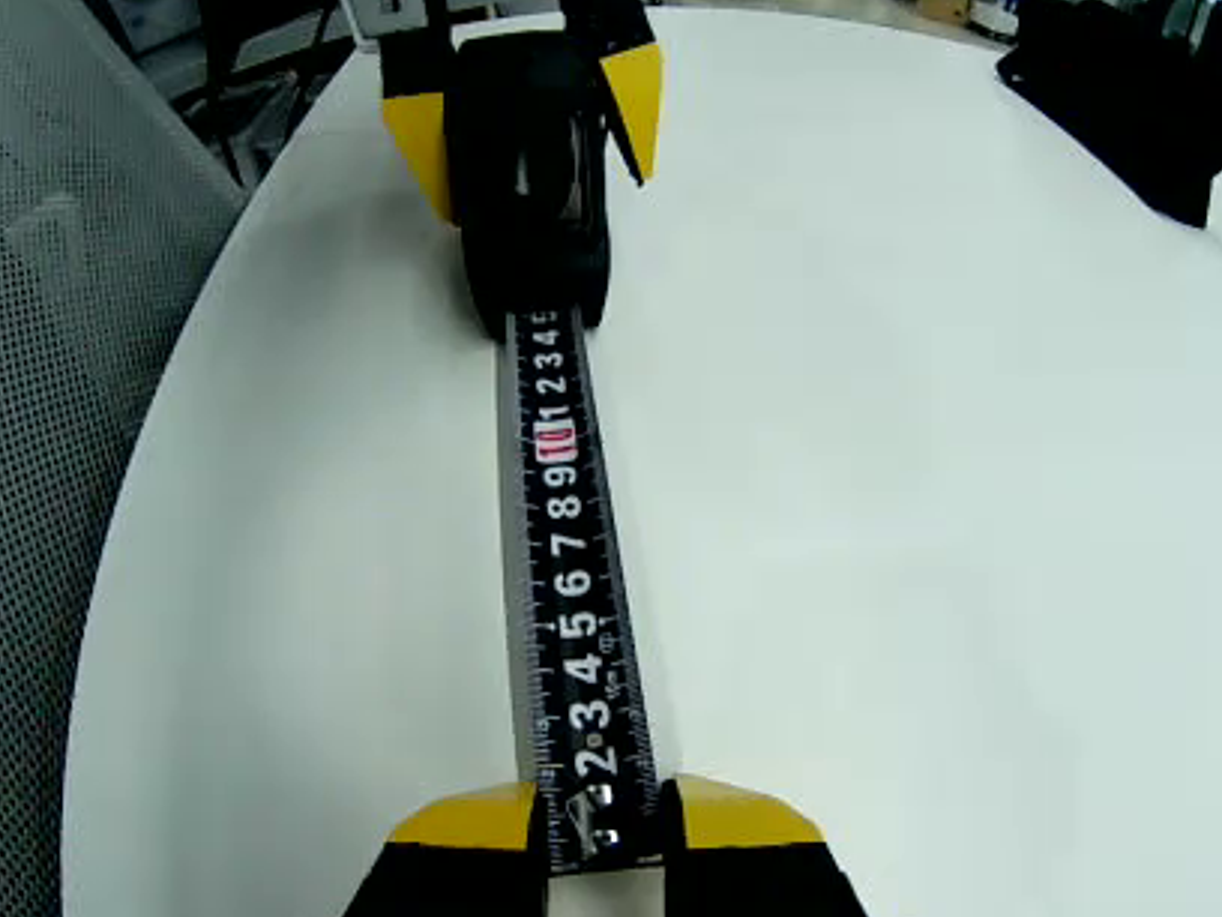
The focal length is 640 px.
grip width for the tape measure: 2.4 cm
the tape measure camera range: 13.2 cm
